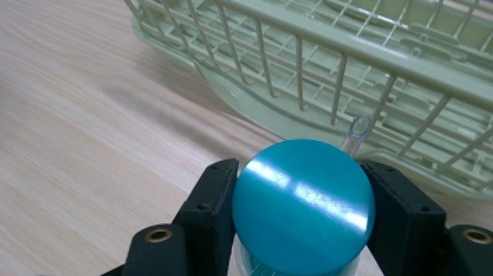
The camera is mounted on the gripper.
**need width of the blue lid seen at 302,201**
36 mm.

